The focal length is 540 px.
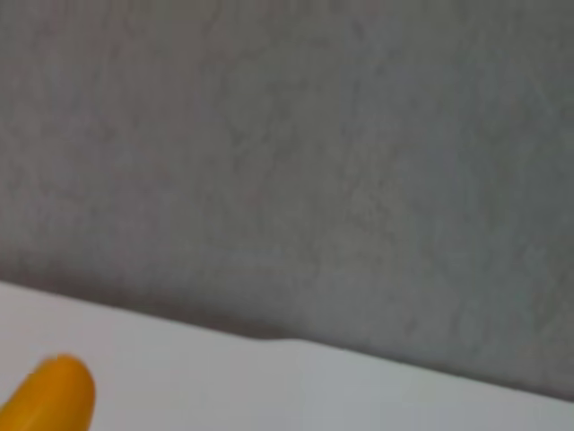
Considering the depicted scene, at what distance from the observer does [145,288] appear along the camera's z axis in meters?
0.592

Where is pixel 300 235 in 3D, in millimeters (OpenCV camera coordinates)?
(8, 19, 533)

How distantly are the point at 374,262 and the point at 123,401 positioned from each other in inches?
10.27

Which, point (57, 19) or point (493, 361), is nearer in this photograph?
point (57, 19)

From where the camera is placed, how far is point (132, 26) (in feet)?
1.458

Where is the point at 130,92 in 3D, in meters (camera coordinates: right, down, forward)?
(-0.140, -0.107, 0.472)

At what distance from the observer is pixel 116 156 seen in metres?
0.510

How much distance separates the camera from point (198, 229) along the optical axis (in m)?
0.543

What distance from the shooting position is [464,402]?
0.543m

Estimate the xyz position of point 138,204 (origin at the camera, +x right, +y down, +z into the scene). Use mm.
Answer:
(-151, -12, 531)

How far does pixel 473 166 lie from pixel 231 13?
245 millimetres

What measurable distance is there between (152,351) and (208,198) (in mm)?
151

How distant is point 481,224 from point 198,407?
0.300 metres

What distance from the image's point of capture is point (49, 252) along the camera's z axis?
583 mm

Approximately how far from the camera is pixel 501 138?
472mm

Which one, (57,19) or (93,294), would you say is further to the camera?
(93,294)

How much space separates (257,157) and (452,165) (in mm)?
175

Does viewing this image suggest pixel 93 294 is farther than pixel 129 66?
Yes

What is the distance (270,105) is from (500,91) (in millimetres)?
193

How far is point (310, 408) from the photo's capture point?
481 mm

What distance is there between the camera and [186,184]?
51.5cm
